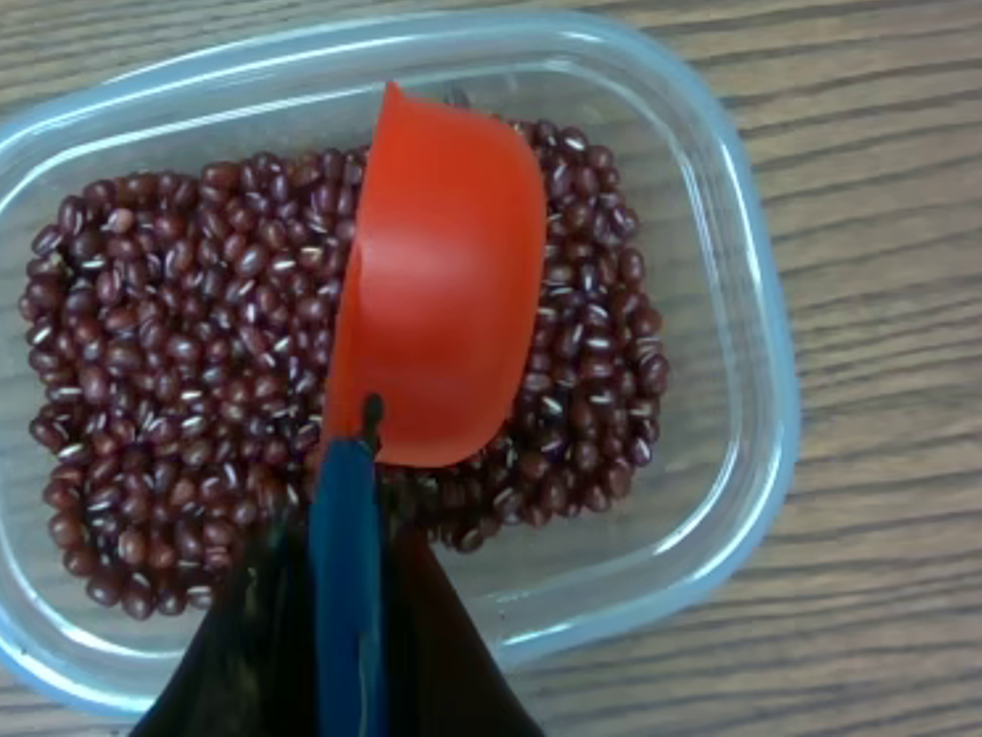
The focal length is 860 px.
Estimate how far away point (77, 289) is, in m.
0.181
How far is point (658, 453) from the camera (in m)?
0.182
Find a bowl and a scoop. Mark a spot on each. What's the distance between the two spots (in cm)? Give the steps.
Bowl: pixel (563, 582), depth ~ 15.9 cm
Scoop: pixel (444, 257), depth ~ 12.8 cm
Offset in the image plane ~ 6.5 cm
Depth offset = 15.9 - 12.8 = 3.1 cm
Distance = sqrt(offset in the image plane**2 + depth offset**2) = sqrt(6.5**2 + 3.1**2) = 7.2 cm
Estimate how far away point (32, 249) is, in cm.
17.5
